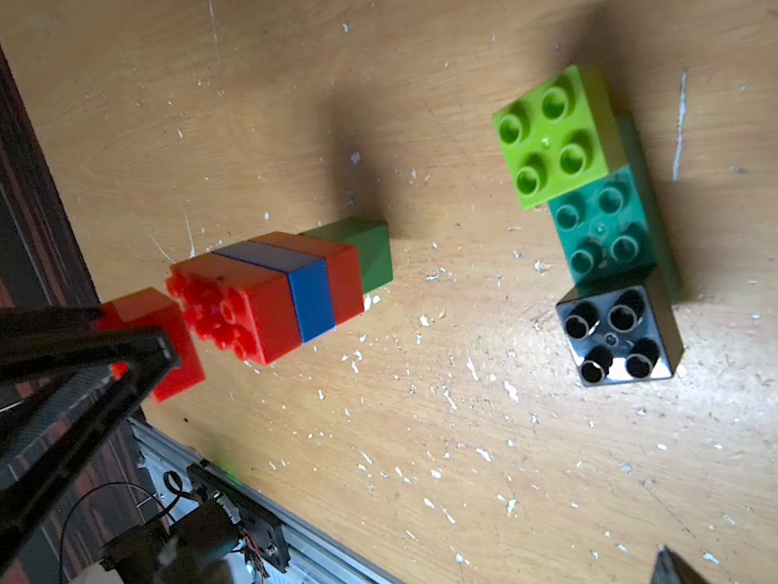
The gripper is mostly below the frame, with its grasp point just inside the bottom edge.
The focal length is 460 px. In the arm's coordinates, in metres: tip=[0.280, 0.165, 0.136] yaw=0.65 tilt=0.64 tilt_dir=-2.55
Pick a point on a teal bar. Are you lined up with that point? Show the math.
Teal bar: at (613, 225)
Spot straight below the gripper: (589, 385)
Error right in the picture ≈ -0.006 m, after correcting for the viewing angle (in raw pixels, the point is right of the landing spot)
Error up in the picture ≈ 0.048 m
Picture right, in the arm's axes = (cos(yaw), sin(yaw)) = (cos(0.65), sin(0.65)) = (0.796, 0.605)
Picture up, in the arm's axes = (-sin(yaw), cos(yaw)) = (-0.605, 0.796)
Move = error right · picture right + error up · picture up = -0.006 · (0.796, 0.605) + 0.048 · (-0.605, 0.796) = (-0.034, 0.035) m
New position = tip + move = (0.280, 0.165) + (-0.034, 0.035) = (0.246, 0.200) m
Length of the move = √((-0.034)² + 0.035²) = 0.049 m
Lined up (within 0.02 m)? 0.049 ≥ 0.02, so no
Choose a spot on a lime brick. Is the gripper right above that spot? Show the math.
Lime brick: at (555, 133)
Spot straight below the gripper: (589, 385)
Error right in the picture ≈ -0.023 m
Error up in the picture ≈ 0.076 m
Picture right, in the arm's axes = (cos(yaw), sin(yaw)) = (cos(0.65), sin(0.65)) = (0.796, 0.605)
Picture up, in the arm's axes = (-sin(yaw), cos(yaw)) = (-0.605, 0.796)
Move = error right · picture right + error up · picture up = -0.023 · (0.796, 0.605) + 0.076 · (-0.605, 0.796) = (-0.064, 0.047) m
New position = tip + move = (0.280, 0.165) + (-0.064, 0.047) = (0.216, 0.212) m
Length of the move = √((-0.064)² + 0.047²) = 0.079 m
Lined up (within 0.02 m)? 0.079 ≥ 0.02, so no
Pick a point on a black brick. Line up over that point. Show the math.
Black brick: at (617, 336)
Spot straight below the gripper: (589, 385)
Error right in the picture ≈ 0.006 m
Error up in the picture ≈ 0.019 m
Picture right, in the arm's axes = (cos(yaw), sin(yaw)) = (cos(0.65), sin(0.65)) = (0.796, 0.605)
Picture up, in the arm's axes = (-sin(yaw), cos(yaw)) = (-0.605, 0.796)
Move = error right · picture right + error up · picture up = 0.006 · (0.796, 0.605) + 0.019 · (-0.605, 0.796) = (-0.007, 0.019) m
New position = tip + move = (0.280, 0.165) + (-0.007, 0.019) = (0.273, 0.184) m
Length of the move = √((-0.007)² + 0.019²) = 0.02025 m
Lined up before moving (within 0.02 m)? 0.02025 ≥ 0.02, so no
